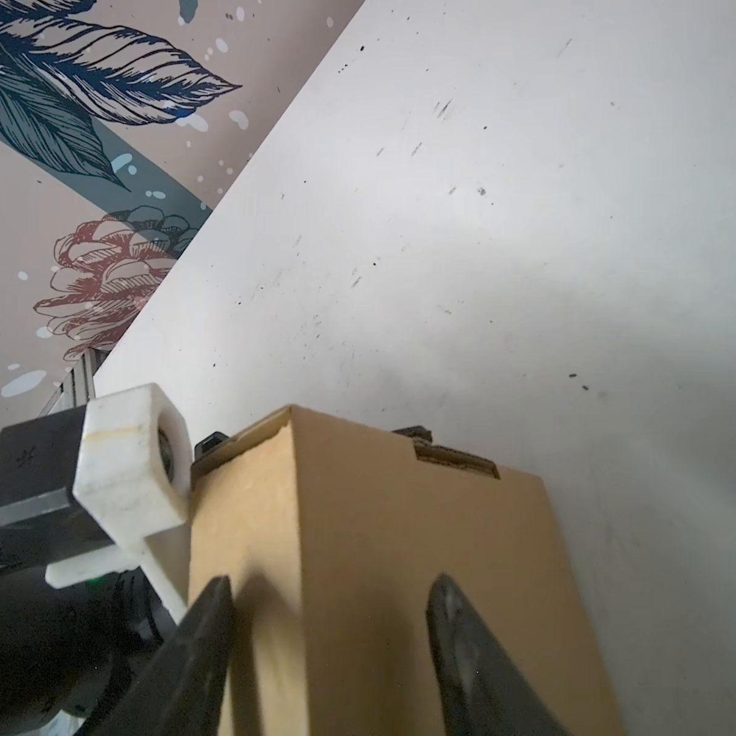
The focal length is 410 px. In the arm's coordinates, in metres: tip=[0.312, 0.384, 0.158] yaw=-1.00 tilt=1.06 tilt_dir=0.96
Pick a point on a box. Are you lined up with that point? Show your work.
Box: at (305, 540)
Where the gripper would land if lowered vertically: (334, 599)
Error right in the image ≈ 0.002 m
Error up in the image ≈ 0.011 m
Image right, in the arm's axes = (cos(yaw), sin(yaw)) = (cos(-1.00), sin(-1.00)) = (0.540, -0.841)
Image up, in the arm's axes = (-sin(yaw), cos(yaw)) = (0.841, 0.540)
Move = error right · image right + error up · image up = 0.002 · (0.540, -0.841) + 0.011 · (0.841, 0.540) = (0.010, 0.004) m
Target = tip + move = (0.312, 0.384) + (0.010, 0.004) = (0.322, 0.388) m
Length of the move = √(0.010² + 0.004²) = 0.011 m
Lined up (within 0.02 m)? 0.011 < 0.02, so yes
